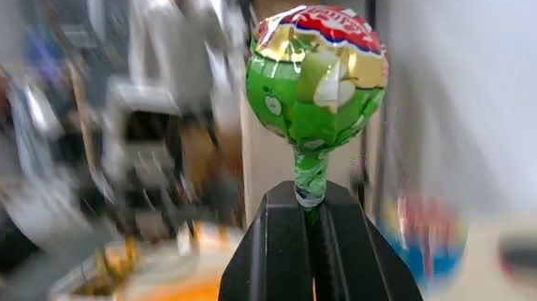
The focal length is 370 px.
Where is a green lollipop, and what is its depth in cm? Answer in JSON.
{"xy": [316, 72], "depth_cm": 6.8}
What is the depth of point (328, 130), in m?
0.070
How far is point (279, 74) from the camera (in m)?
0.070
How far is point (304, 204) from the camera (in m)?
0.079
